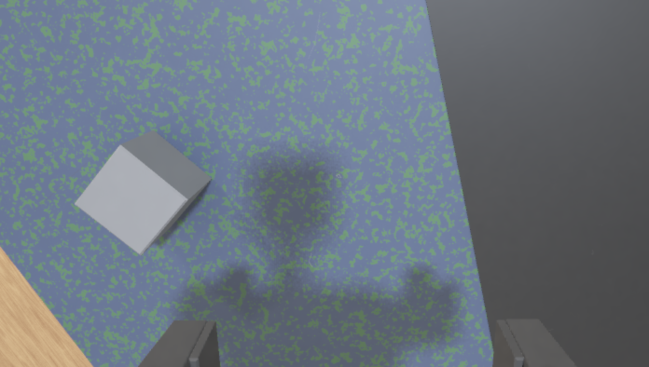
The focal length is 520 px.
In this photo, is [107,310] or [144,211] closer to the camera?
[144,211]

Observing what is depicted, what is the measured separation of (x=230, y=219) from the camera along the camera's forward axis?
0.252m

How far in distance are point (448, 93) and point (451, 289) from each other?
9.6 centimetres

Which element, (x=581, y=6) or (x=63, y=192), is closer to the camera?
(x=581, y=6)

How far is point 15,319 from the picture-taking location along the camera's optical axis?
1325 mm

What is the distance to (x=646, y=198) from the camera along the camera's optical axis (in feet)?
0.752

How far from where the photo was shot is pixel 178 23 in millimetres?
228

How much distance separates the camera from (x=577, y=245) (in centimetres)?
23.8

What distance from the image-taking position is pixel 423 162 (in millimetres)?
235

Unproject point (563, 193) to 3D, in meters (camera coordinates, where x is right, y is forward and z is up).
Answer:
(0.110, 0.232, -0.004)

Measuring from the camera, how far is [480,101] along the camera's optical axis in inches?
8.83

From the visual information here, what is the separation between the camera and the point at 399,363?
10.46 inches

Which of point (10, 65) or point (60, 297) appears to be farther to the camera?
point (60, 297)

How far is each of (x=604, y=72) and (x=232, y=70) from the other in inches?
6.34

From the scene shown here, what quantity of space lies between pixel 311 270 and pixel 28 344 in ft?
4.480

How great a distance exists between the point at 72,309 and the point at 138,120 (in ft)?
0.358

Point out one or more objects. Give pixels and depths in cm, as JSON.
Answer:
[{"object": "block", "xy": [143, 190], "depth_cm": 21.4}]

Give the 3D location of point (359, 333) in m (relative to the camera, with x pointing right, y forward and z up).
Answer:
(0.018, 0.263, -0.076)
